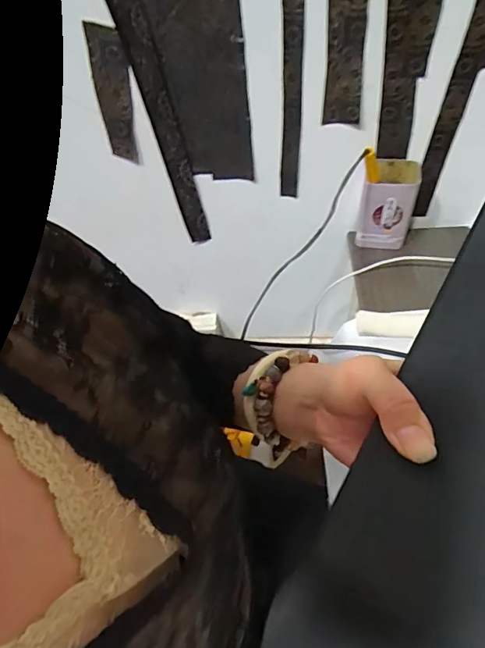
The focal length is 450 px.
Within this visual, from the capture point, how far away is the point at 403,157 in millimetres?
645

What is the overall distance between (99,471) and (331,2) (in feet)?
1.774

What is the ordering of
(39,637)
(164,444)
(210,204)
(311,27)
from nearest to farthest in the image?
(39,637) < (164,444) < (311,27) < (210,204)

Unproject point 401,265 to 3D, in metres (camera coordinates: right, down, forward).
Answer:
(0.230, -0.084, 0.647)

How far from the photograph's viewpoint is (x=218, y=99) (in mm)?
590

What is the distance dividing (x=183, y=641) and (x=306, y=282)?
0.611 metres

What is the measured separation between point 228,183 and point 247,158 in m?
0.053

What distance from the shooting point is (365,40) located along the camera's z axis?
1.709 ft

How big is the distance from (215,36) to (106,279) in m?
0.393

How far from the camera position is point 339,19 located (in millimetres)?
514

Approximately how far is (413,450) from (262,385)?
14.9 centimetres

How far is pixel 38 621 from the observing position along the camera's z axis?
0.203 metres

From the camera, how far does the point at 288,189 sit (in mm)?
682

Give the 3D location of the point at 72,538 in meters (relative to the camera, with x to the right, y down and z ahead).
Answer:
(-0.085, 0.107, 0.222)

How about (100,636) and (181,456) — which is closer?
(100,636)

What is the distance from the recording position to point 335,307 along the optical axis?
32.47 inches

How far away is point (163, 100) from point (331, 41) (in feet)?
0.722

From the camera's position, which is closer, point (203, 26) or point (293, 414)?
point (293, 414)

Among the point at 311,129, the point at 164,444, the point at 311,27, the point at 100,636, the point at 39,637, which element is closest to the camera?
the point at 39,637

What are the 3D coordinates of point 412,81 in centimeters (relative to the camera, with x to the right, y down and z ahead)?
(21.0, -29.8, 54.9)

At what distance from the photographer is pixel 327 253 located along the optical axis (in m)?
0.753

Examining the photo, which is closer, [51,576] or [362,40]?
[51,576]

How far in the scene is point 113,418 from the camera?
0.863 feet
